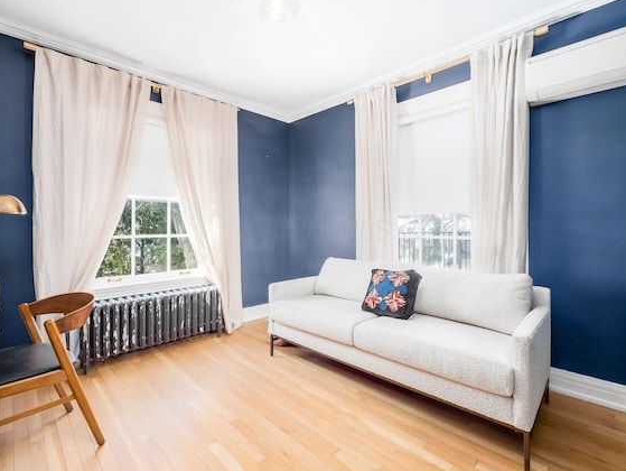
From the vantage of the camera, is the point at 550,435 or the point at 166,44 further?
the point at 166,44

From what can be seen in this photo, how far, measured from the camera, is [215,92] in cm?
365

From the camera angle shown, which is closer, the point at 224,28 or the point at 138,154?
the point at 224,28

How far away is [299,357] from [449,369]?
1.53 meters

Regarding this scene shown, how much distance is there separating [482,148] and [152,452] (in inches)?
122

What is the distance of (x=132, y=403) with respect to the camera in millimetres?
2229

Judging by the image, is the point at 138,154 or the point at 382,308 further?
the point at 138,154

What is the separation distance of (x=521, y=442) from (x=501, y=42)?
2877mm

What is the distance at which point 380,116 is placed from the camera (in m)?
3.25

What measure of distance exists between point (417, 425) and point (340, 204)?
2.51 metres

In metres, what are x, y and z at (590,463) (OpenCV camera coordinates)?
(1.44, 1.18, 1.61)

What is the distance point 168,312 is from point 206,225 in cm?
98

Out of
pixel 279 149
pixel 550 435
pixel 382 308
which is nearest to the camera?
pixel 550 435

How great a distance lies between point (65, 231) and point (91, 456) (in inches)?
71.4

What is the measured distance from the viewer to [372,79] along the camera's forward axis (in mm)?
3365

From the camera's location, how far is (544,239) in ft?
7.83

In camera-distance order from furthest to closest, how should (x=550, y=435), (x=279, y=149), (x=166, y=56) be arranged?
(x=279, y=149) → (x=166, y=56) → (x=550, y=435)

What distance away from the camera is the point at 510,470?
1.58 metres

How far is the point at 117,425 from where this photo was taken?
1.99 meters

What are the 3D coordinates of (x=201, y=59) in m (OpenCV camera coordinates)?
(-1.08, -1.70, 2.98)

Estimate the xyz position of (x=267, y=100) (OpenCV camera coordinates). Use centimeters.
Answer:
(-59, -175, 399)

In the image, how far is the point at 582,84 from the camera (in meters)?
2.08

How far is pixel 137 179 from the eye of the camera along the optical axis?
3.23m
